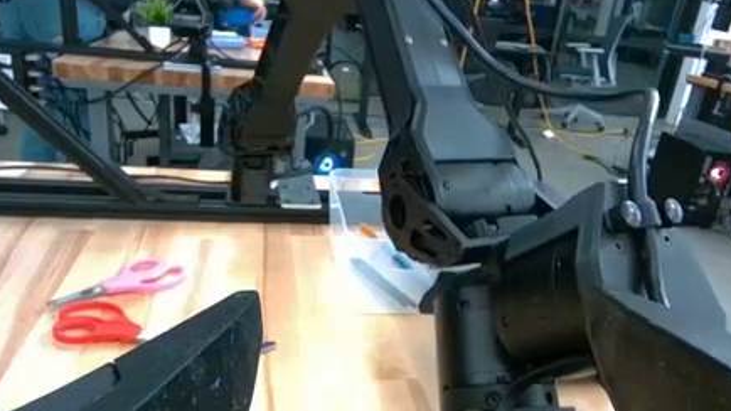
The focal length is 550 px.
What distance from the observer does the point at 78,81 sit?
1.62 meters

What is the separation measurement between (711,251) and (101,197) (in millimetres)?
3357

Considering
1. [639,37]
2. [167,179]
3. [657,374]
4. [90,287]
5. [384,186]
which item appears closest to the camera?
[657,374]

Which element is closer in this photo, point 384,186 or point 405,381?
point 384,186

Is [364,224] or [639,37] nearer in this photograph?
[364,224]

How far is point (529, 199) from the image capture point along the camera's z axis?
280 millimetres

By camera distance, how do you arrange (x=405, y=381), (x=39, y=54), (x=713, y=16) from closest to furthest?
1. (x=405, y=381)
2. (x=39, y=54)
3. (x=713, y=16)

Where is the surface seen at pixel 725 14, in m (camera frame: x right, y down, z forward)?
(2.758, -1.467, 4.110)

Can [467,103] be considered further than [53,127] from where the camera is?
No

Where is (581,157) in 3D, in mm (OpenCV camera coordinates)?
(1856, -412, 4642)

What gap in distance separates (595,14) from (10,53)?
4.59 meters

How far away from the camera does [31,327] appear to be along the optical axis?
45.1cm

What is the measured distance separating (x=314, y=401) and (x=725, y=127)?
4.00 meters

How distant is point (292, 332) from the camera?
480 millimetres

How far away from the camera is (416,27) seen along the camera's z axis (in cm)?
32.1

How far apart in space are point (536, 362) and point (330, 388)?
231 mm

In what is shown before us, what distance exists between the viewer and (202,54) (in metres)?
1.65

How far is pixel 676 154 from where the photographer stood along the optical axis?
11.194 ft

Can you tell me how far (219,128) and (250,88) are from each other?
0.10m

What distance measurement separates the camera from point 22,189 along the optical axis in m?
0.67

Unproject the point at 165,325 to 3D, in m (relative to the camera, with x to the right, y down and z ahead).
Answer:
(-0.171, 0.103, 0.473)

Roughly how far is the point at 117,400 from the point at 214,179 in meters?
0.72

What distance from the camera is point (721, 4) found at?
414.0 centimetres
